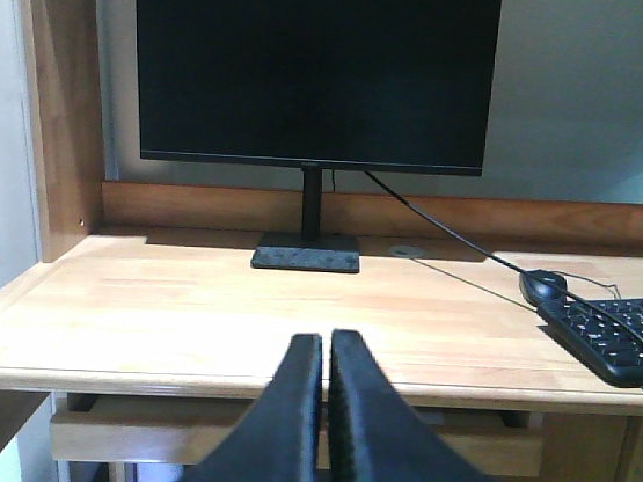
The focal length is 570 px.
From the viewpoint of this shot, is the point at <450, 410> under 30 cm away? no
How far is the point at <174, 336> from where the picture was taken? 66.5 cm
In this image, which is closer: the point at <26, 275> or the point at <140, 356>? the point at <140, 356>
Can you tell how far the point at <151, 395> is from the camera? 62.9 cm
